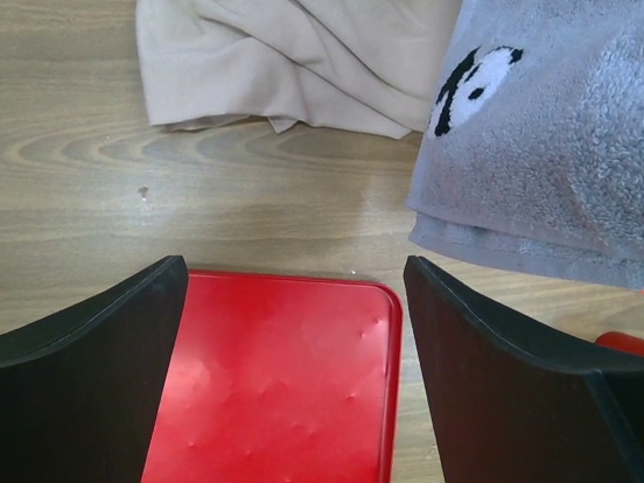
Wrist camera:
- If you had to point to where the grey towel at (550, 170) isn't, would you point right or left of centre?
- Left
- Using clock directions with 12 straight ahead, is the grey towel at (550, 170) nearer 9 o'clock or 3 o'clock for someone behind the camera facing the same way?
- 3 o'clock
